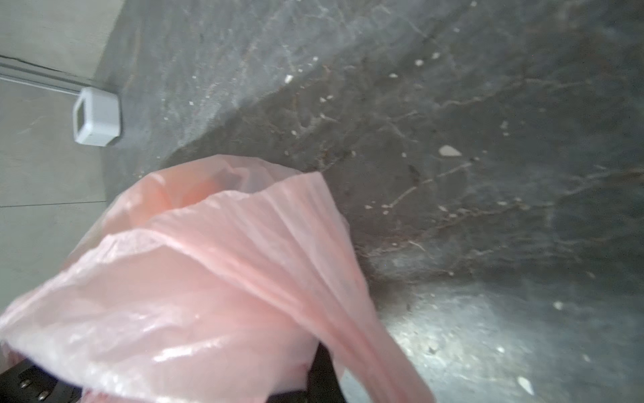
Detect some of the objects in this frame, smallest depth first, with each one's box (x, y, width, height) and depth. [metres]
1. small white fragment: [517, 376, 17, 20]; 0.103 m
2. small white fragment: [439, 145, 23, 12]; 0.115 m
3. white plastic cube: [72, 87, 48, 59]; 0.401 m

